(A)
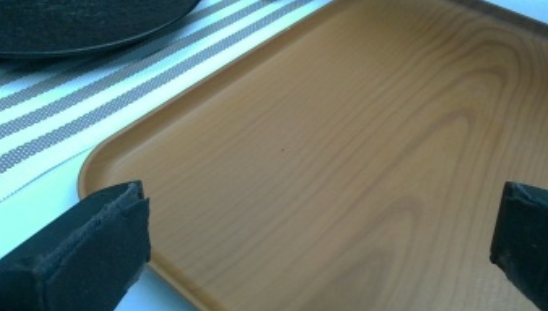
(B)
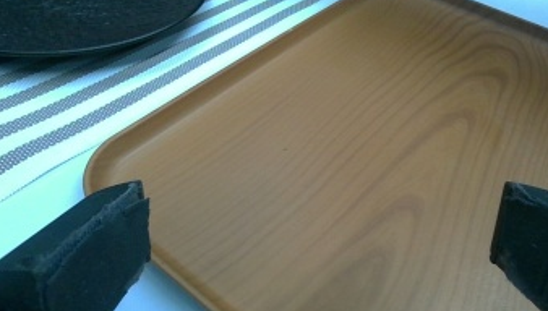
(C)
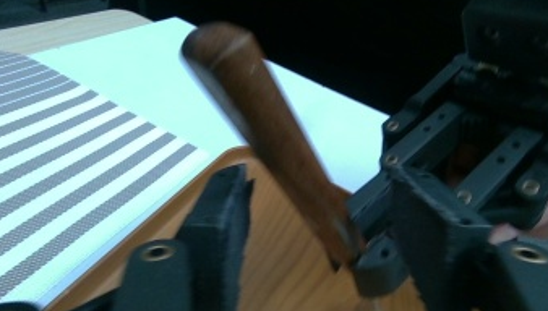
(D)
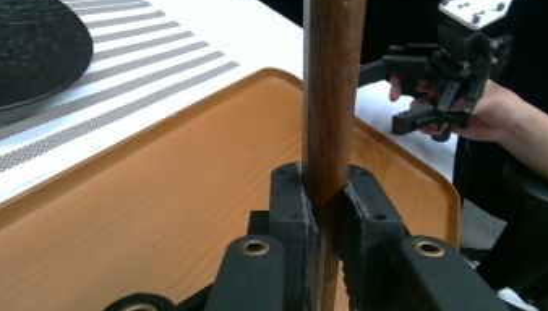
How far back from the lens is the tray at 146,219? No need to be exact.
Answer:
Approx. 9in.
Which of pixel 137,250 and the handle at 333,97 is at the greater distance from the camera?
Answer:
Pixel 137,250.
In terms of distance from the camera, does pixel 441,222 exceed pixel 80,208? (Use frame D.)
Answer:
Yep.
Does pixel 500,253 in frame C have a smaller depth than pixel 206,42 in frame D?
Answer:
Yep.
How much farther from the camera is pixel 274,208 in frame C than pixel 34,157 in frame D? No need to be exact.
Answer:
2in.
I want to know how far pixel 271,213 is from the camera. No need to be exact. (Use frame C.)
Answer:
Approx. 11in.
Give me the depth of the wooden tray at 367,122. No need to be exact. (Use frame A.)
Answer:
Approx. 9in.
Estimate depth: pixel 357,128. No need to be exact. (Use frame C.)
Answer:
Approx. 17in.
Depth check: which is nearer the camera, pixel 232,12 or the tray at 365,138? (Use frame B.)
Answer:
The tray at 365,138.
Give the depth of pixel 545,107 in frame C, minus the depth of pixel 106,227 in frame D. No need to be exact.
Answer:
-3in.
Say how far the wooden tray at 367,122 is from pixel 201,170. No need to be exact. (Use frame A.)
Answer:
Approx. 4in.
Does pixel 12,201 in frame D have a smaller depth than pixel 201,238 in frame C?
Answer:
Nope.
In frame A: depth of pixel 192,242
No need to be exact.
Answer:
Approx. 6in.
